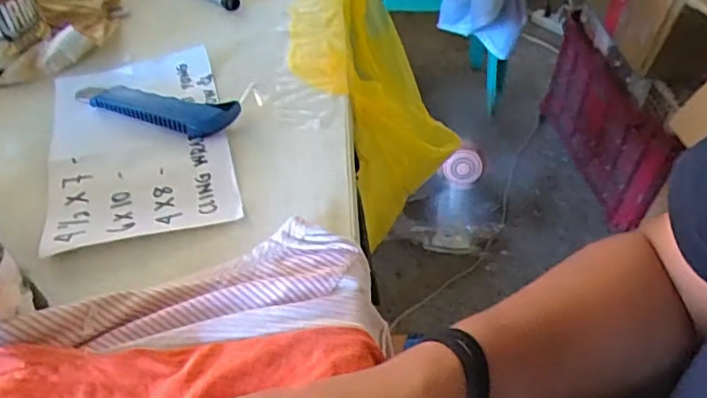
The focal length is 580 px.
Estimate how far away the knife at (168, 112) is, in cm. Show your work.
Opposite edges: (75, 95), (239, 115)
True span across the line of sight: about 13.4 cm
Apparent span = sqrt((239 - 75)^2 + (115 - 95)^2) = 165 px
Depth = focal length * true span / apparent span = 580 * 13.4 / 165 = 47.1 cm
